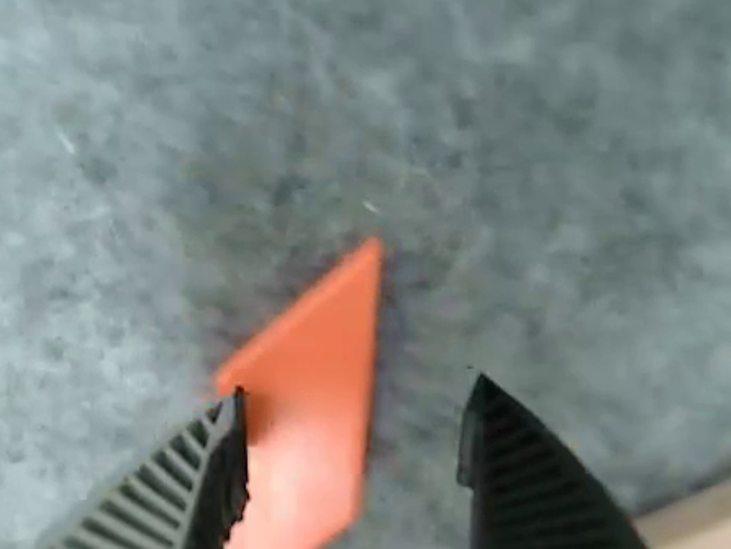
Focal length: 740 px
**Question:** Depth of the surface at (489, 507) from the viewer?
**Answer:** Roughly 95 mm.

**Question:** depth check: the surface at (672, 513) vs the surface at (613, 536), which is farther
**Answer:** The surface at (672, 513).

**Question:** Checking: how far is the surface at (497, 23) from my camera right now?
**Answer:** Roughly 108 mm.

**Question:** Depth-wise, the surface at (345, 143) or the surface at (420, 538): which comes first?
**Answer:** The surface at (345, 143).

